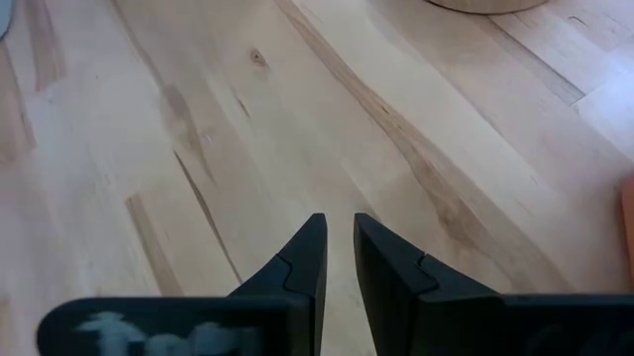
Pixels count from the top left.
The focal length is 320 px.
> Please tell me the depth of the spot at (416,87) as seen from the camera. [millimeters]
208mm.
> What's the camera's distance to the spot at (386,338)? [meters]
0.082m.
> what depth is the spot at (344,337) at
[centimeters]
16.7cm.
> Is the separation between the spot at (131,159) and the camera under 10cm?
No.
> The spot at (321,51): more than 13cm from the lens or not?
Yes.
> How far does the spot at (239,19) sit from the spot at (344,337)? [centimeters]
23.4cm.
